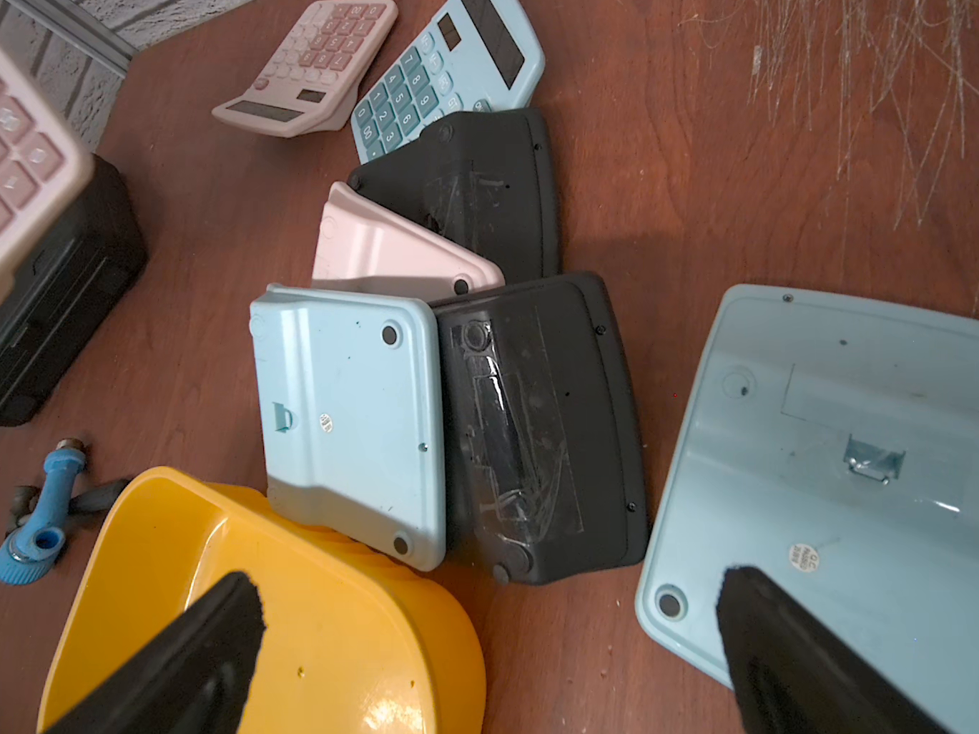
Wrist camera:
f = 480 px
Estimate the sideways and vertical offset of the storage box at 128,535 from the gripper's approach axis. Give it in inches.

Move 8.5 in to the left and 5.6 in down.

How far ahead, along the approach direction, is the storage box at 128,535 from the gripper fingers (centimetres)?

Roughly 13.7 cm.

